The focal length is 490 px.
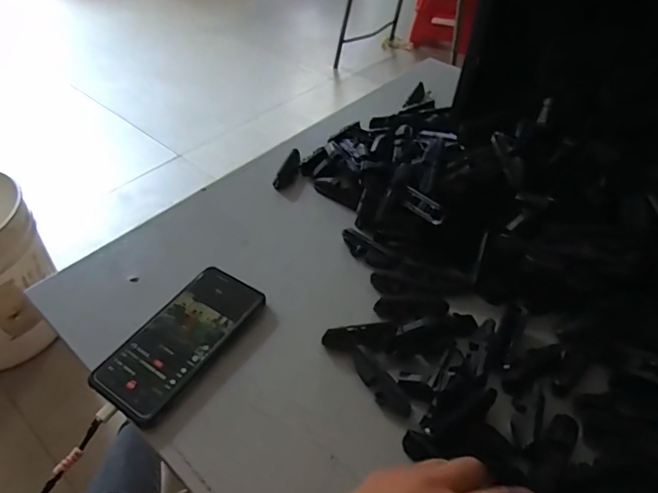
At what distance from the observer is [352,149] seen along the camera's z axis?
0.67 metres

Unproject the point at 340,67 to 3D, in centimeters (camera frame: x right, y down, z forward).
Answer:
(5.1, -81.0, 222.5)

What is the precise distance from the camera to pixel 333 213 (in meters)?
0.62

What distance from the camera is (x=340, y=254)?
56.4cm

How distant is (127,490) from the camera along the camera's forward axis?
719 mm

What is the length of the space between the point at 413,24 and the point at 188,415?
7.858 ft

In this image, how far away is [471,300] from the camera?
1.681 feet

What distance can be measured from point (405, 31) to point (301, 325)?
2277 mm

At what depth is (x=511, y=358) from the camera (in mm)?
464

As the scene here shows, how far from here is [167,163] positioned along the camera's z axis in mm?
1670

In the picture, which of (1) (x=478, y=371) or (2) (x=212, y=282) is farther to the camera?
(2) (x=212, y=282)

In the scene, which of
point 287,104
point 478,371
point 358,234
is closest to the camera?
point 478,371

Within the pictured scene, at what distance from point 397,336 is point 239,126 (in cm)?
176.2

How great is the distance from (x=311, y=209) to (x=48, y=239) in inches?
82.30

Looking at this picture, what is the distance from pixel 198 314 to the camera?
1.564ft

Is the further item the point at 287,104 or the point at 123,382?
the point at 287,104

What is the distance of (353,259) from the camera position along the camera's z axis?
558 mm

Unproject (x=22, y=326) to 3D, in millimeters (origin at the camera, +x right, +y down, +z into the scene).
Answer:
(-667, 175, 1007)

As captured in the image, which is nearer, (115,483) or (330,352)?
(330,352)

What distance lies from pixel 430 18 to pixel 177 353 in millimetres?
2357

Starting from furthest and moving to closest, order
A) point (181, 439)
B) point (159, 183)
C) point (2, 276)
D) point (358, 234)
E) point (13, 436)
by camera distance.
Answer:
1. point (159, 183)
2. point (13, 436)
3. point (2, 276)
4. point (358, 234)
5. point (181, 439)

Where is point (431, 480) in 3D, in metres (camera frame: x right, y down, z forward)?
(0.065, 0.150, 0.315)

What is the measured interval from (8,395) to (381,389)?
1.04 meters
